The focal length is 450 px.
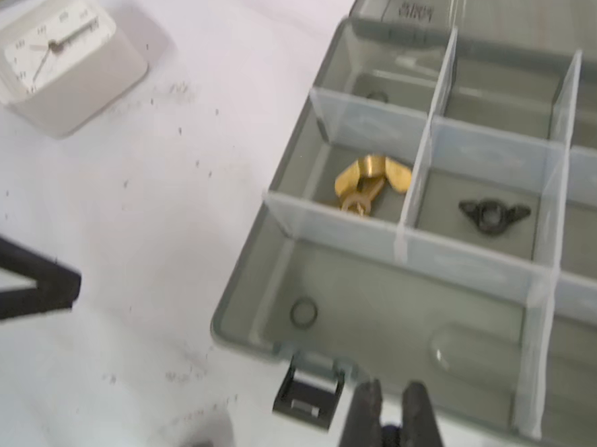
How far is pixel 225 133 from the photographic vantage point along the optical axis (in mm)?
332

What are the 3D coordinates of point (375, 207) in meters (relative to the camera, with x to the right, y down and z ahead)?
(0.049, -0.011, 0.281)

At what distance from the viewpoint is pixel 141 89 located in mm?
365

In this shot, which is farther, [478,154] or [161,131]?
[161,131]

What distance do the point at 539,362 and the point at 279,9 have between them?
309 millimetres

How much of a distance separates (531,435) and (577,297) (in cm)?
6.4

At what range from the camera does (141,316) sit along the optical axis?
11.77 inches

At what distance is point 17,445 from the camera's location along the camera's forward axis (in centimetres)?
29.1

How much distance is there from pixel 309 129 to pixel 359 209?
0.054 meters

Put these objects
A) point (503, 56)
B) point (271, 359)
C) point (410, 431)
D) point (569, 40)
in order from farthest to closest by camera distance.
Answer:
point (569, 40) > point (503, 56) > point (271, 359) > point (410, 431)

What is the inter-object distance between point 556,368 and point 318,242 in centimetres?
14.5

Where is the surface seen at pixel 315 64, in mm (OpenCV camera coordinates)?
(13, -114, 335)

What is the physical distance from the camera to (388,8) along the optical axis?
313 millimetres

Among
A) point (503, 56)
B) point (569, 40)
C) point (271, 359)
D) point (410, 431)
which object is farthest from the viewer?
point (569, 40)

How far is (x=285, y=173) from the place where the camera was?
25.5cm

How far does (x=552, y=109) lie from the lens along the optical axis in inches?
10.64

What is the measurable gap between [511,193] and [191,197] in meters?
0.208

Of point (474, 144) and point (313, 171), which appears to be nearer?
point (474, 144)

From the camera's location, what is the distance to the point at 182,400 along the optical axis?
27.6 cm

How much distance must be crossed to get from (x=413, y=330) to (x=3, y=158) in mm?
312

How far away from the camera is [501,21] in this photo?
0.994 feet

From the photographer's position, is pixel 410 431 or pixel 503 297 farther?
pixel 503 297

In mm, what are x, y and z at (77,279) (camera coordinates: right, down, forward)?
(-93, 20, 225)
